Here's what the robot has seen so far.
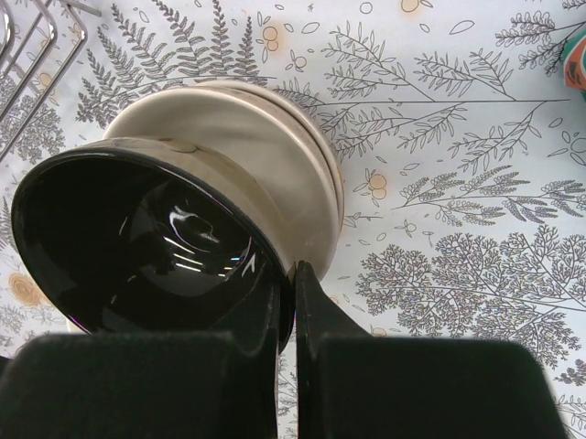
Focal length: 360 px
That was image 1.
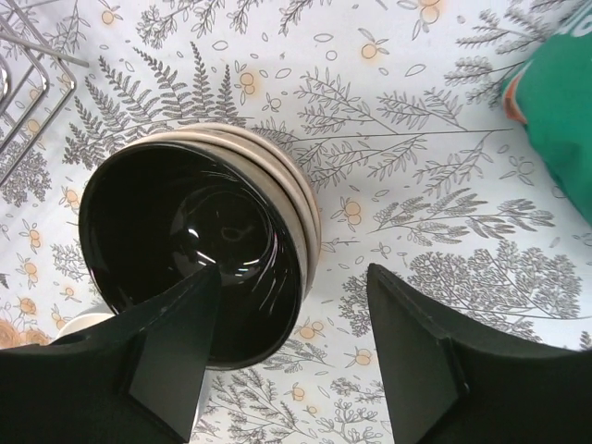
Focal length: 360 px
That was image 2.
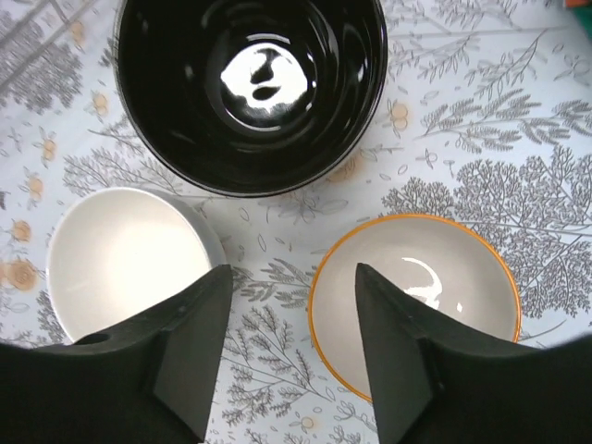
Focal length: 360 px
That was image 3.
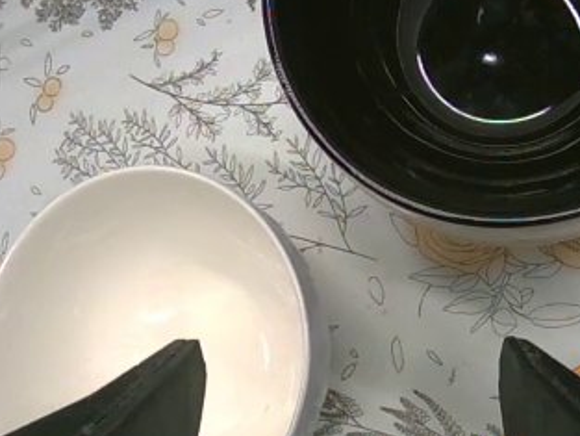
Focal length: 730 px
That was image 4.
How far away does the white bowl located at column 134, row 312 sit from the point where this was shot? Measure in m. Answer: Somewhere near 0.280 m.
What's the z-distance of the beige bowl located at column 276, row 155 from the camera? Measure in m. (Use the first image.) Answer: About 0.142 m from the camera.
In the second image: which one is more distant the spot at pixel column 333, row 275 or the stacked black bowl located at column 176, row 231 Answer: The spot at pixel column 333, row 275 is more distant.
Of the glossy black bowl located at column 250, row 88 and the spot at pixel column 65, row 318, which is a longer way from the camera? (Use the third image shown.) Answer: The spot at pixel column 65, row 318.
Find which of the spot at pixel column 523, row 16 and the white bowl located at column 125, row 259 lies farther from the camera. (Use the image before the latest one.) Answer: That would be the white bowl located at column 125, row 259.
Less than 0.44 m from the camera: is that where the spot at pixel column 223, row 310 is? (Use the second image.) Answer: Yes.
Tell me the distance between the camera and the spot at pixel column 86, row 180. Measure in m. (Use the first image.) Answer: I'd say 0.142 m.
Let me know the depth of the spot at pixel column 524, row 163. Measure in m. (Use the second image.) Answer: I'd say 0.213 m.
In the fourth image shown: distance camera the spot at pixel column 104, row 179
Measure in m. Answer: About 0.242 m from the camera.
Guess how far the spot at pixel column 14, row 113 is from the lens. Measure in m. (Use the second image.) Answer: Looks like 0.283 m.
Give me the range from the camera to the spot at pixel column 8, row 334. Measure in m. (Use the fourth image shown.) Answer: 0.252 m, roughly.
